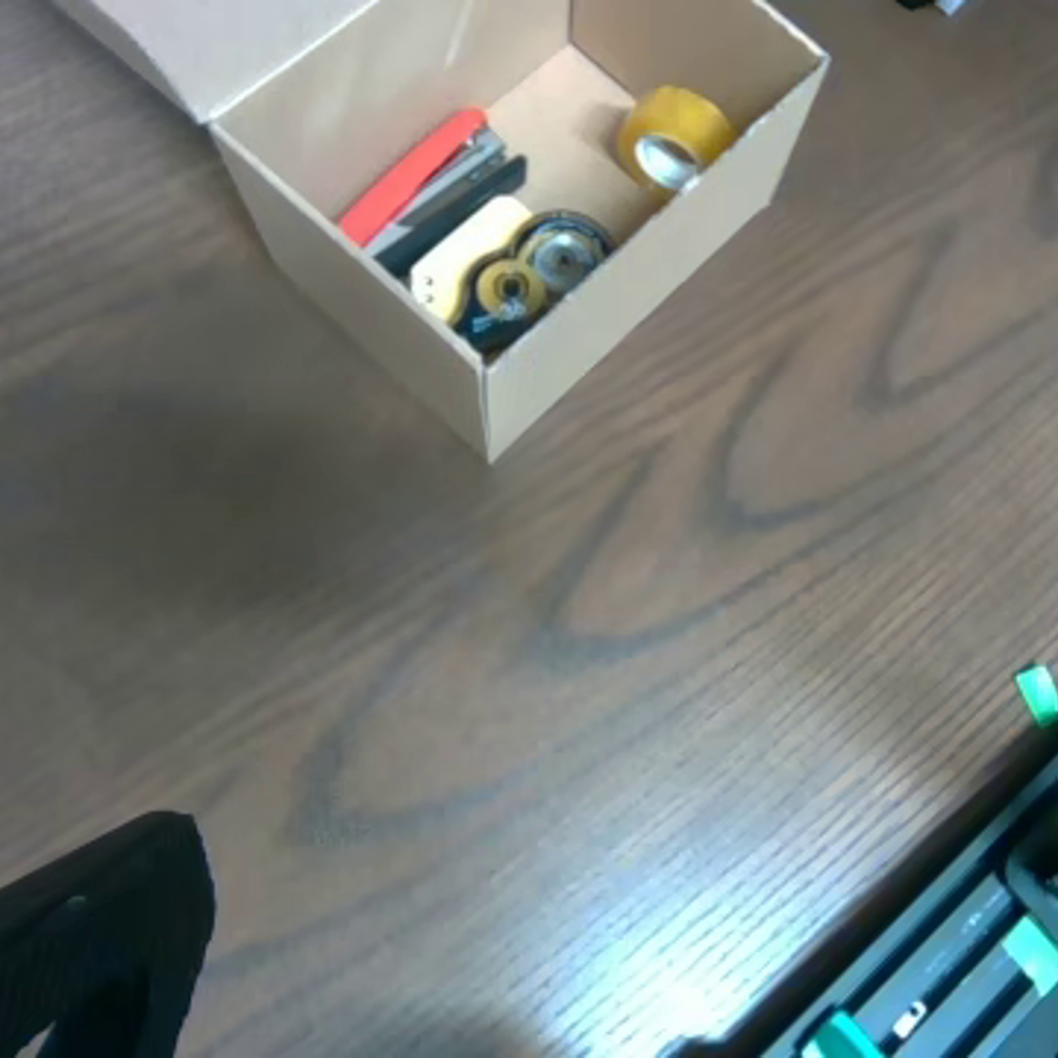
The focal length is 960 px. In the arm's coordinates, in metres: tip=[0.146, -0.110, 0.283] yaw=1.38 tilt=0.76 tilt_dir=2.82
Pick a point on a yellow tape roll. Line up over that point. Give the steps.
Yellow tape roll: at (674, 133)
Going straight down, the gripper lands at: (542, 829)
Offset right in the image ≈ 0.043 m
Offset up in the image ≈ 0.287 m
Image right, in the arm's axes = (cos(yaw), sin(yaw)) = (cos(1.38), sin(1.38)) = (0.190, 0.982)
Image up, in the arm's axes = (-sin(yaw), cos(yaw)) = (-0.982, 0.190)
Move = offset right · image right + offset up · image up = 0.043 · (0.190, 0.982) + 0.287 · (-0.982, 0.190) = (-0.274, 0.097) m
Target = tip + move = (0.146, -0.110) + (-0.274, 0.097) = (-0.128, -0.013) m
Length of the move = √((-0.274)² + 0.097²) = 0.291 m
Lined up to begin with (within 0.02 m)? 0.291 ≥ 0.02, so no
